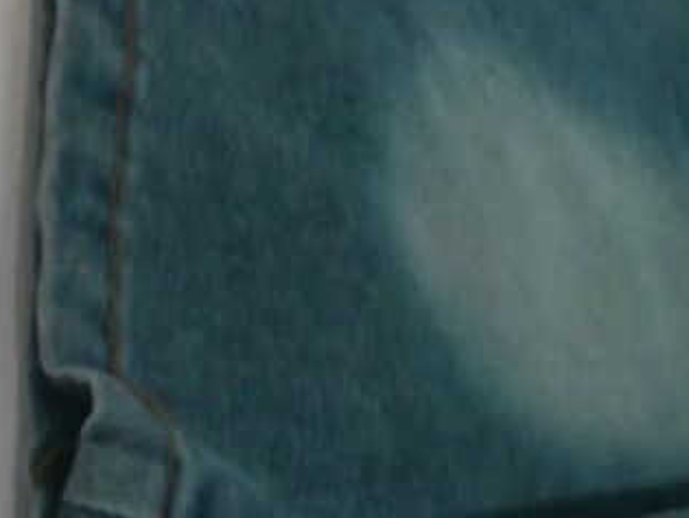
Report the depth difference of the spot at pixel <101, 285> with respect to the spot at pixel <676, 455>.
-9.9 centimetres
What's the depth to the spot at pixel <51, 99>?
21.9 centimetres
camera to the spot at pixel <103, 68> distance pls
22.8 centimetres
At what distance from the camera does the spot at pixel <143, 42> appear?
23.6 centimetres
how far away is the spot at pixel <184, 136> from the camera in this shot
23.5 centimetres
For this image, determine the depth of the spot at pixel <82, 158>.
21.8 centimetres
